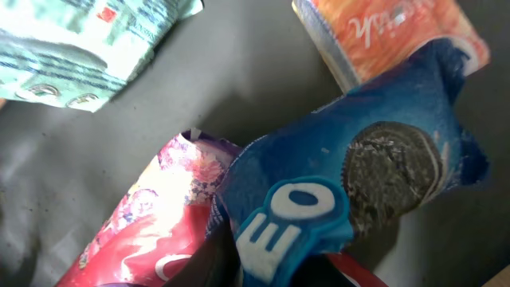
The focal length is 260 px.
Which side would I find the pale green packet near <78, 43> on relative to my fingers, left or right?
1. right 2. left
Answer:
2.
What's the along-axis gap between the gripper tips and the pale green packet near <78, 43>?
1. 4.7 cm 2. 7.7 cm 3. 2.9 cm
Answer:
3.
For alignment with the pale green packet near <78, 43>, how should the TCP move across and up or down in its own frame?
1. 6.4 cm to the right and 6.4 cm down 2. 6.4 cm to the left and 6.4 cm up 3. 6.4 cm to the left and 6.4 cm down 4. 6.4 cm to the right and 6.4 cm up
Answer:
2.
